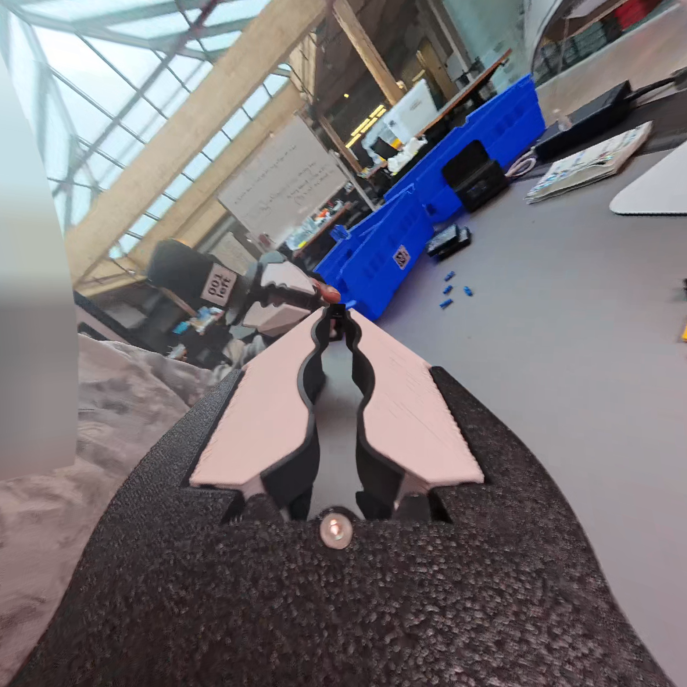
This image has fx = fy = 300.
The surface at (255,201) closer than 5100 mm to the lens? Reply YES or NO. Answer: YES
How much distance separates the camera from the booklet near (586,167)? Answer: 336 mm
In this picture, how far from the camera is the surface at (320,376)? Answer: 454 mm
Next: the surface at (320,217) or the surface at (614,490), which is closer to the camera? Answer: The surface at (614,490)
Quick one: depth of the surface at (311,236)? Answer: 2932 mm
